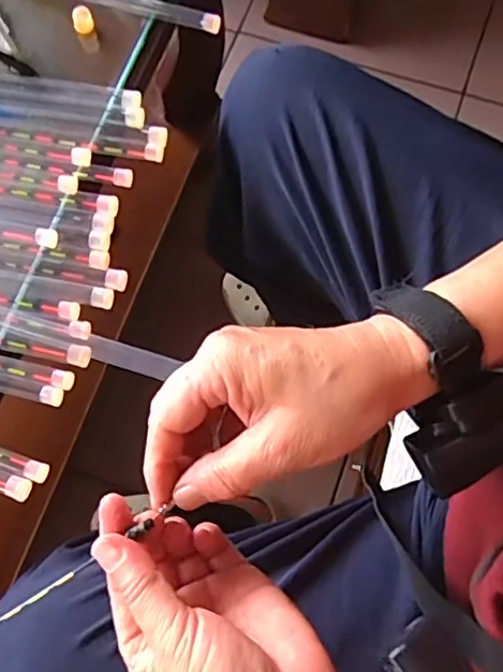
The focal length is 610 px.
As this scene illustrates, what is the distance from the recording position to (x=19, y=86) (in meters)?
0.514

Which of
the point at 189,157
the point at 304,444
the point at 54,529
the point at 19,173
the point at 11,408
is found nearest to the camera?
the point at 304,444

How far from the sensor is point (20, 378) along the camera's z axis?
437 mm

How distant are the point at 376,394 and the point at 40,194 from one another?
1.105 ft

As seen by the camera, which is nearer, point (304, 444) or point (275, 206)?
point (304, 444)

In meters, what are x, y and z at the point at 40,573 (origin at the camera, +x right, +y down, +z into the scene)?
(-0.141, 0.159, 0.395)

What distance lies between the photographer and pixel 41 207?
18.96 inches

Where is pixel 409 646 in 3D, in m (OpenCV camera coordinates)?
(0.065, 0.128, 0.250)

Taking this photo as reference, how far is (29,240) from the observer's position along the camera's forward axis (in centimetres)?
46.2

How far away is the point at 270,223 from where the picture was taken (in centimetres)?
52.9

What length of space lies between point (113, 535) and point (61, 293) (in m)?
0.232

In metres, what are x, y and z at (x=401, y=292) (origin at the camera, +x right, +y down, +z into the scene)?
(0.073, -0.021, 0.306)

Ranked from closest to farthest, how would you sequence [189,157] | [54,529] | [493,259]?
[493,259], [54,529], [189,157]

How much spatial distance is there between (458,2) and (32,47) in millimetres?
996

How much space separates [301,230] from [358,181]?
0.219 feet

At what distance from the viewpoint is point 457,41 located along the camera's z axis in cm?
131.4

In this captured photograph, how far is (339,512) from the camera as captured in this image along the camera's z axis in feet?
1.448

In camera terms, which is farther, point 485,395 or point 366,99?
point 366,99

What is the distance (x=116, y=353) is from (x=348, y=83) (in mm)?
263

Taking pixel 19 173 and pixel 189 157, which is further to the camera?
pixel 189 157

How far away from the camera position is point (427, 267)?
446 mm

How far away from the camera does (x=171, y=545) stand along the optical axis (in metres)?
0.318

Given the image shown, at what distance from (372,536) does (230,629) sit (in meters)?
0.187
